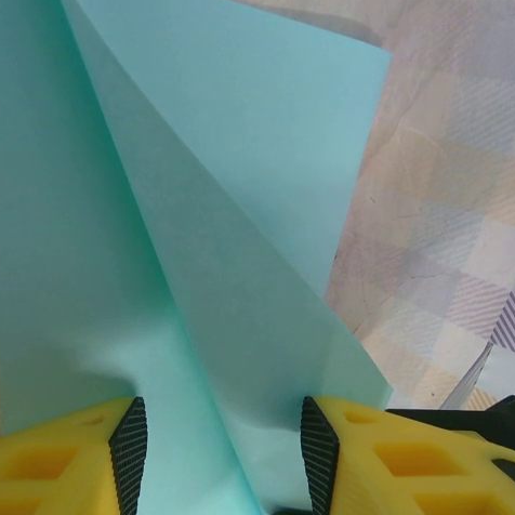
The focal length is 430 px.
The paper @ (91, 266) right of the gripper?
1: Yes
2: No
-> 2
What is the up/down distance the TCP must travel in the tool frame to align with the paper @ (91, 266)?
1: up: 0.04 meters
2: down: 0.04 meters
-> 1
